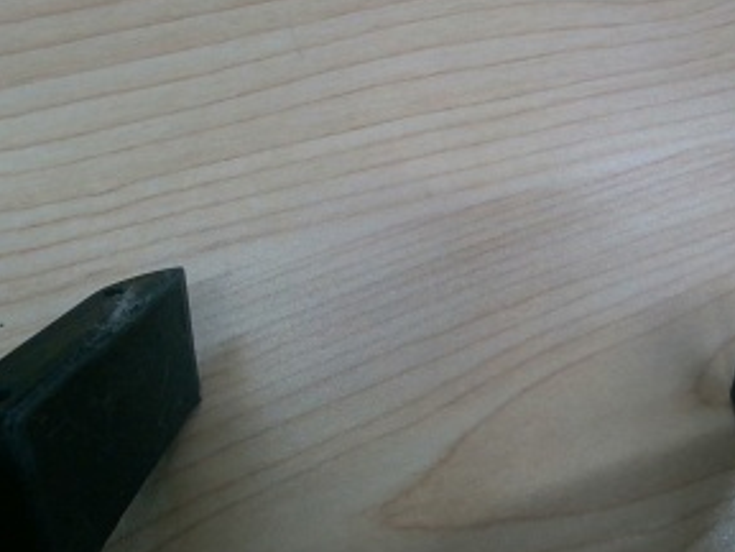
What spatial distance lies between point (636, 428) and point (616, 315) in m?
0.020

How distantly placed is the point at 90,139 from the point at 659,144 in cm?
12.2

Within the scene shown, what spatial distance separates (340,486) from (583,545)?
3.9 centimetres

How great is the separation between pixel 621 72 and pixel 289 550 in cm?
11.9

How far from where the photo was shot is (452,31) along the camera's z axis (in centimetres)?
13.0

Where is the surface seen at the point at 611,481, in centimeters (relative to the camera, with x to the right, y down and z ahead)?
(4.0, 3.4, 8.7)

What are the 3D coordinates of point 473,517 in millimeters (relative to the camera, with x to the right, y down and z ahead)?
(17, 38, 87)

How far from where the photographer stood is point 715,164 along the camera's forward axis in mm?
110

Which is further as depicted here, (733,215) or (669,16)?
(669,16)

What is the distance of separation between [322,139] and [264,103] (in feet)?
0.055

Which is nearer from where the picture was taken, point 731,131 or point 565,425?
point 565,425

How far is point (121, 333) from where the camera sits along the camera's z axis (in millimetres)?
71

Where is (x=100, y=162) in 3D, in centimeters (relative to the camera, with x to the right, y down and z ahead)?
(-5.6, -2.4, 12.1)

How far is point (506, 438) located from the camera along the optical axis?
91 millimetres

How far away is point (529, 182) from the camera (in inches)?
4.39

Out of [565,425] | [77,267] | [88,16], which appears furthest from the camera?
[88,16]

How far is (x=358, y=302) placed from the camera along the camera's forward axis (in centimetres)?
10.4

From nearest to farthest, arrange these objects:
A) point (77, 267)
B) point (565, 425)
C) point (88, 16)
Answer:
point (565, 425)
point (77, 267)
point (88, 16)

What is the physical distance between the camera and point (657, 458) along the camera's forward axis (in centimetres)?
8.8

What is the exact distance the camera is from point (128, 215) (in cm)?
11.6

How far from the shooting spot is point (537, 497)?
8.7 centimetres

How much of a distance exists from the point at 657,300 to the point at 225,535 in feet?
0.279

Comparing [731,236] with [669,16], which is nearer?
[731,236]
